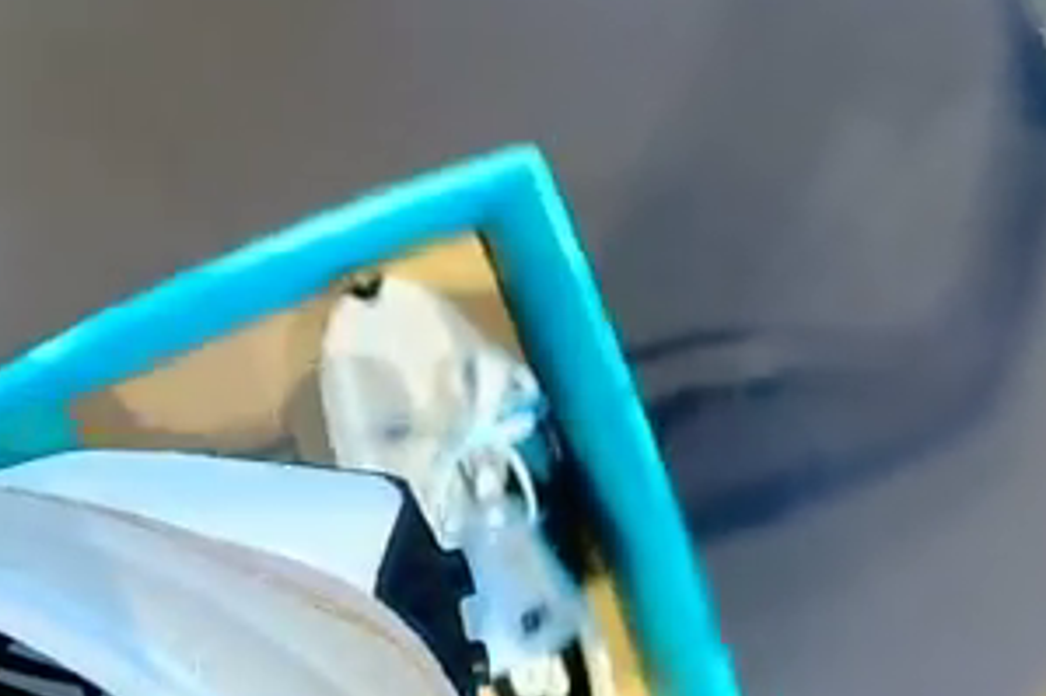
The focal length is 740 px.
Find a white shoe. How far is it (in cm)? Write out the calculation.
Pixel: (432, 403)
Opposite edges: (344, 295), (590, 627)
Apparent size = √((590 - 344)² + (627 - 295)²) = 413 px
Real size ≈ 21.0 cm
Distance from the camera = focal length · real size / apparent size = 740 · 21.0 / 413 = 37.6 cm
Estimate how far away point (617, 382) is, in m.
0.32
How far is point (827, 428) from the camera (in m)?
0.49
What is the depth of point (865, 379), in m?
0.50
